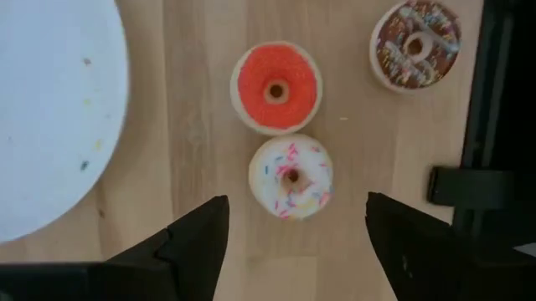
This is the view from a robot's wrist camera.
Operator: what's the side-to-side gap from the fingers to the black frame rail at x=485, y=92
In centimetres, please. Just the number. Count right as positive.
Robot: +12.2
Operator: Tool tip moves 20 centimetres along its heading. Still short of the black frame rail at x=485, y=92 afterwards? Return a boolean.
Robot: False
Operator: Up or down in the image to point at the black frame rail at x=485, y=92?
Robot: up
